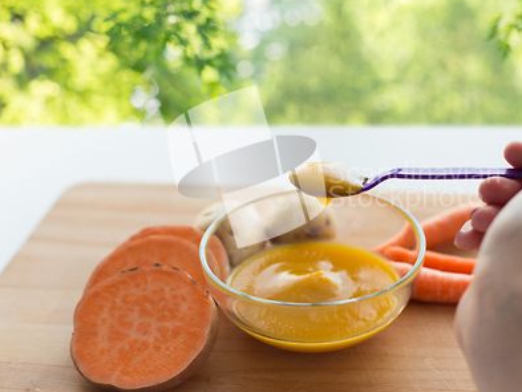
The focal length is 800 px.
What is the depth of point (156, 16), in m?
0.645
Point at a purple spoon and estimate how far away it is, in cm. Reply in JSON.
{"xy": [361, 184], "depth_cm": 42.2}
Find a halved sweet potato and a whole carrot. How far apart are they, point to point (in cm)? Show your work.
Halved sweet potato: pixel (144, 330), depth ≈ 39.8 cm
Whole carrot: pixel (431, 229), depth ≈ 49.8 cm
Gap in the image plane ≈ 16.0 cm
Depth gap = 49.8 - 39.8 = 10.0 cm
Straight-line distance = sqrt(gap in the image plane^2 + depth gap^2) = sqrt(16.0^2 + 10.0^2) = 18.9 cm
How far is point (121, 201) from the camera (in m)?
0.561
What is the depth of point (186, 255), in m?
0.443
